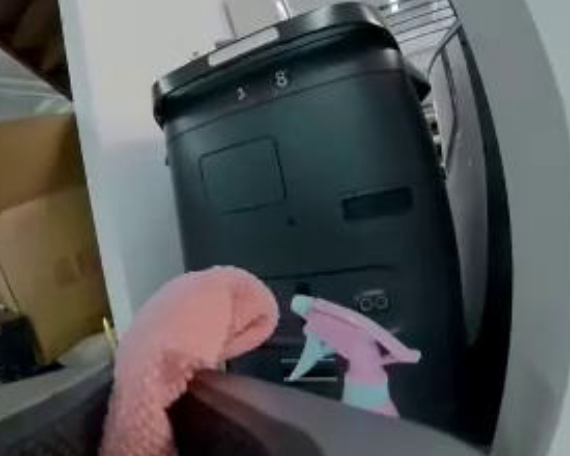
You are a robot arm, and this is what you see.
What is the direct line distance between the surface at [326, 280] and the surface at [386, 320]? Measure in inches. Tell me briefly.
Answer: A string stretched from the surface at [326, 280] to the surface at [386, 320] would measure 4.9 inches.
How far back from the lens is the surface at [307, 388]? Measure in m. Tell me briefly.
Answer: Seen from the camera, the surface at [307, 388] lies at a depth of 0.589 meters.
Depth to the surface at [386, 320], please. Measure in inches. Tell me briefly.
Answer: From the viewpoint of this photo, the surface at [386, 320] is 22.6 inches away.
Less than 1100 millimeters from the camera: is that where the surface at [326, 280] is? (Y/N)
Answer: Y
